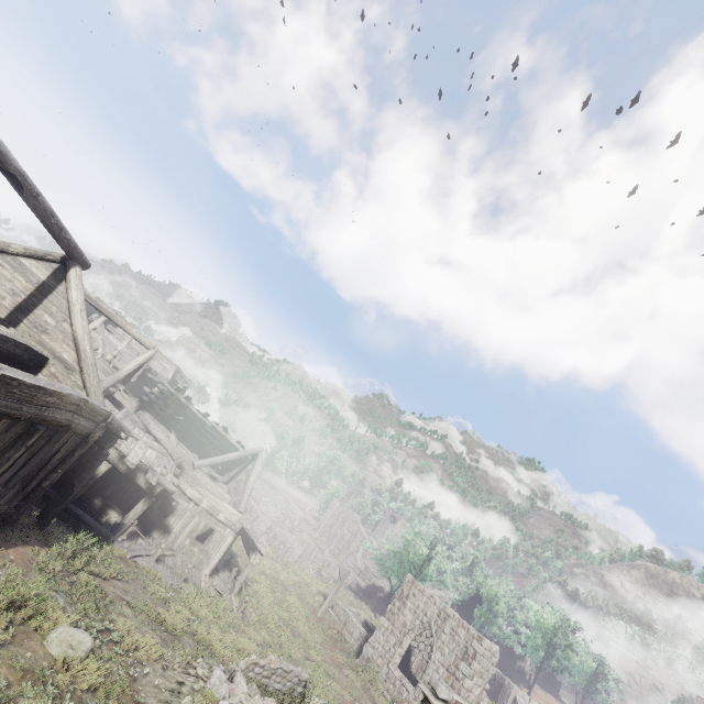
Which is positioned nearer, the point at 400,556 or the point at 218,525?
the point at 218,525

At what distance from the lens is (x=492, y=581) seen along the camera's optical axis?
4222 cm

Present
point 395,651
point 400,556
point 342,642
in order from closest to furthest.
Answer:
point 395,651, point 342,642, point 400,556

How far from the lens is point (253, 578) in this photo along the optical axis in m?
23.8

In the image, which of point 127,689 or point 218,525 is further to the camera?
point 218,525

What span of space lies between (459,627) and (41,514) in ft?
68.3

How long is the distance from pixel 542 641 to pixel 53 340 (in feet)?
182

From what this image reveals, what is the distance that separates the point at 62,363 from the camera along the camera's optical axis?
10117 millimetres

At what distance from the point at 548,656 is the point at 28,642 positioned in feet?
175

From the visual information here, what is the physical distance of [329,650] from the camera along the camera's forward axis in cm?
2047

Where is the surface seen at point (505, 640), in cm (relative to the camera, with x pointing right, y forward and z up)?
(1753, 4022, -3299)

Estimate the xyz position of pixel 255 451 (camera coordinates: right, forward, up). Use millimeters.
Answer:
(-6255, 22875, -6469)

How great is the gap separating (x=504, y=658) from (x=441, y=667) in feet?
133

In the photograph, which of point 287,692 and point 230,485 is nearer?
point 287,692

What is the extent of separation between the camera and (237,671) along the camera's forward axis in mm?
8758

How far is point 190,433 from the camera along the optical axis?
24.1 m

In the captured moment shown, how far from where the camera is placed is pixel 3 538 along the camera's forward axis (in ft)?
27.2

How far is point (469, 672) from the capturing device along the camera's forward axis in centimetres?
1811

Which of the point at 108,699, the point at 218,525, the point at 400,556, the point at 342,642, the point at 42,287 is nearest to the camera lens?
the point at 108,699

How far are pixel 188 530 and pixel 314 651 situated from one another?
925cm

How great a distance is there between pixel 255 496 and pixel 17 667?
5086 centimetres

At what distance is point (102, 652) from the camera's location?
691 cm

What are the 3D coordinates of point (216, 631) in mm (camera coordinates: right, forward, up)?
(-4484, 11617, -9239)
